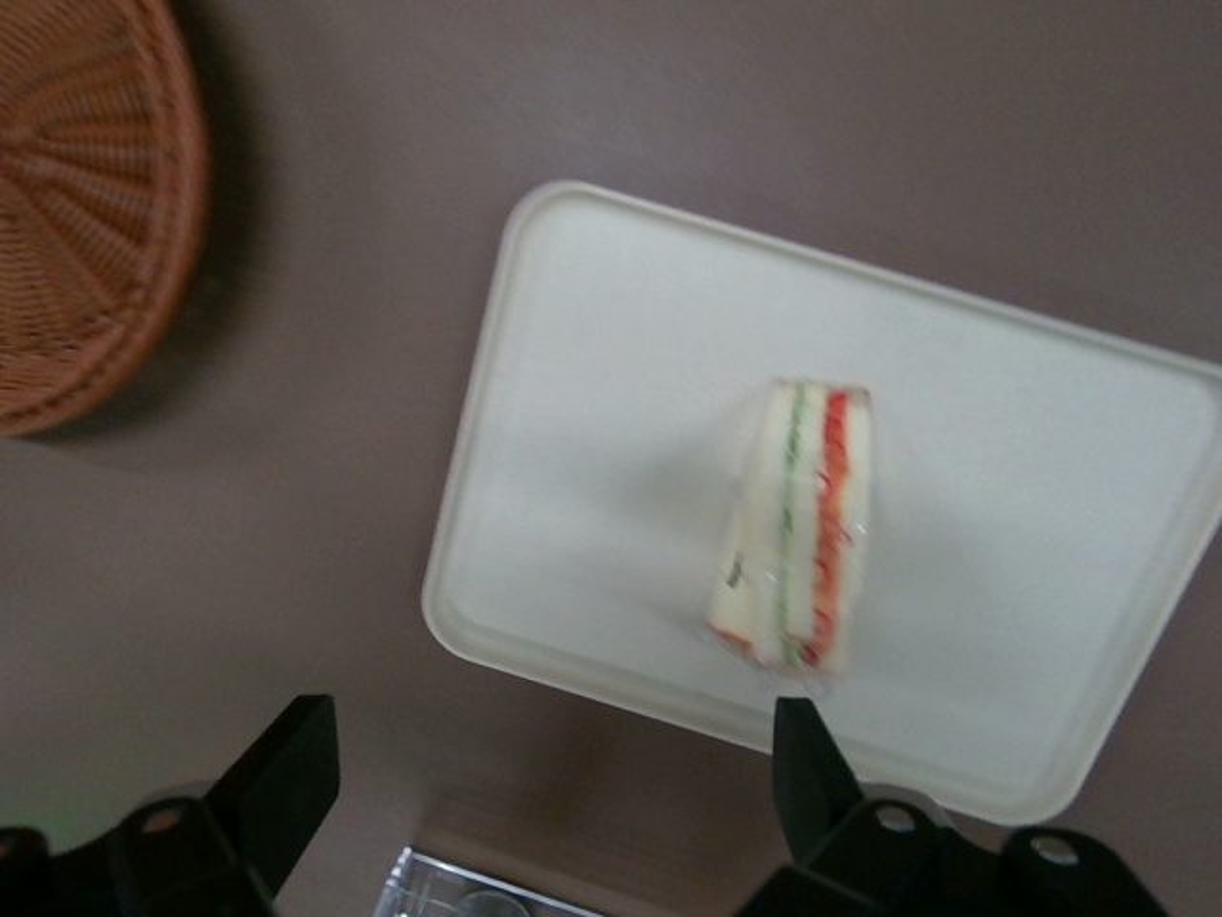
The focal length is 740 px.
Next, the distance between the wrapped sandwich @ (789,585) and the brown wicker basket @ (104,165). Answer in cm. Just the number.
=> 40.1
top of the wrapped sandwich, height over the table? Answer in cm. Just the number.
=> 6.7
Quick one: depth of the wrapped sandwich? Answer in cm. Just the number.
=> 33.9
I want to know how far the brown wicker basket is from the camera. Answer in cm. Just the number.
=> 37.5
